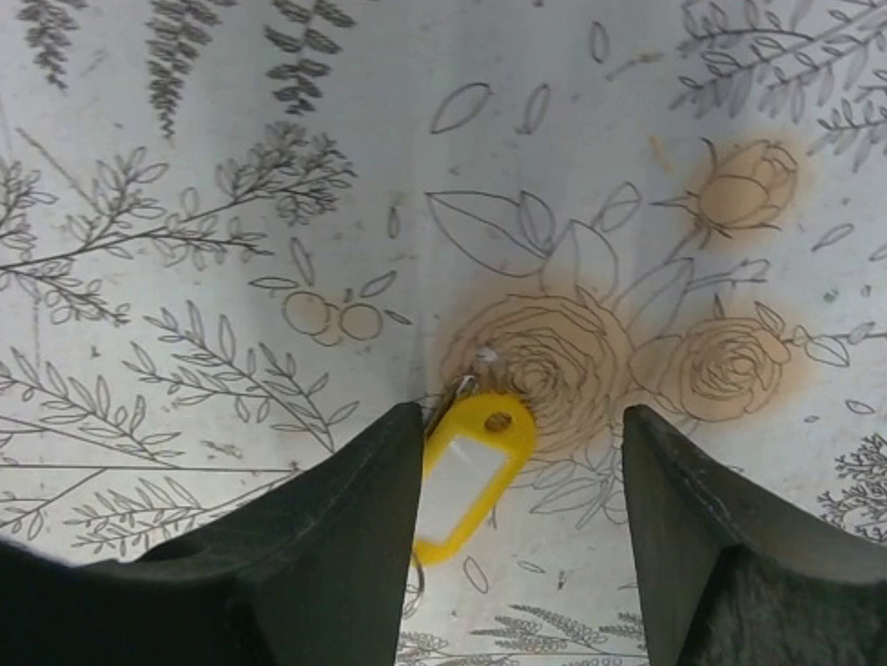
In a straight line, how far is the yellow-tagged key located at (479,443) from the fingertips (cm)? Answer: 1.1 centimeters
